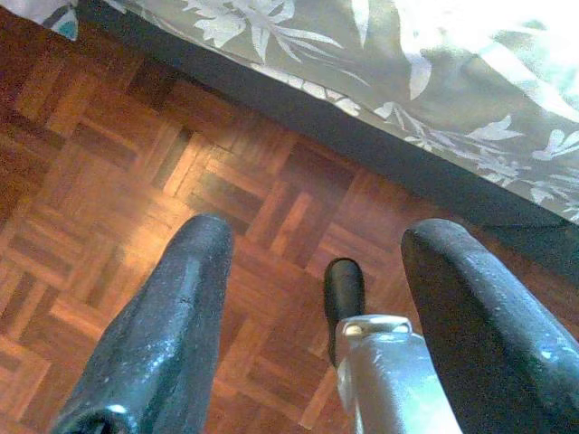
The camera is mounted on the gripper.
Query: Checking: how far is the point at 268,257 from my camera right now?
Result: around 678 millimeters
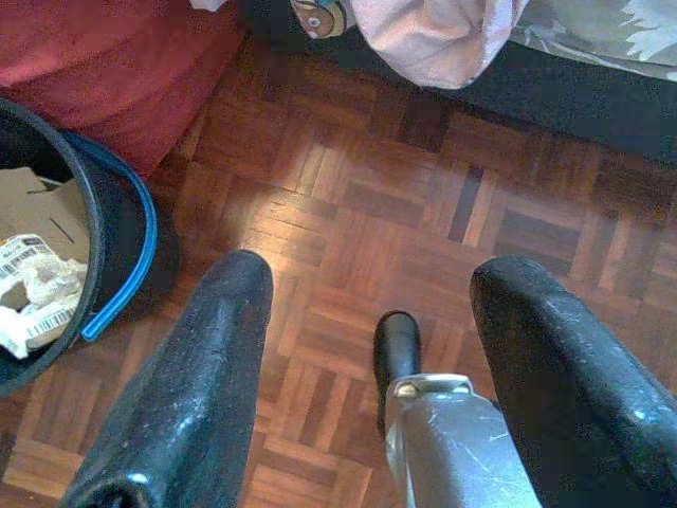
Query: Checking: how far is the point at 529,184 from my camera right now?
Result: around 672 millimeters
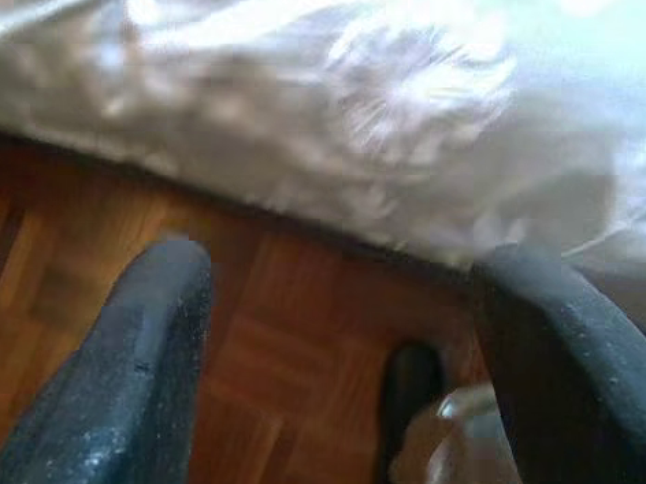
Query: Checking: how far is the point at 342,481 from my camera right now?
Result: around 689 millimeters
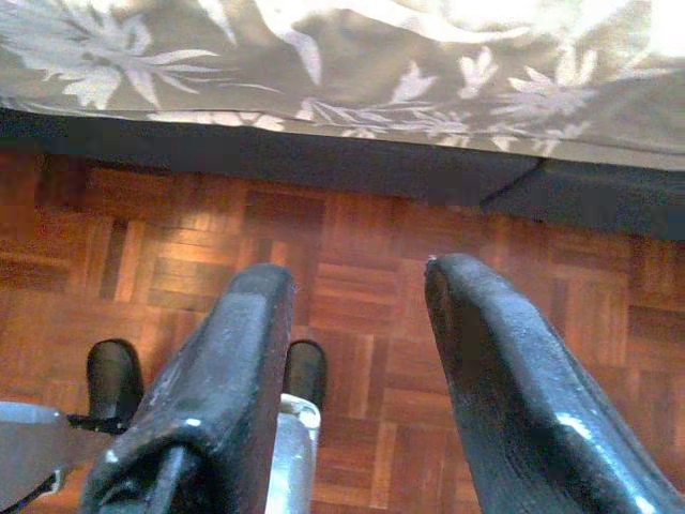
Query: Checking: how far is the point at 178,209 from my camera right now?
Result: around 700 millimeters
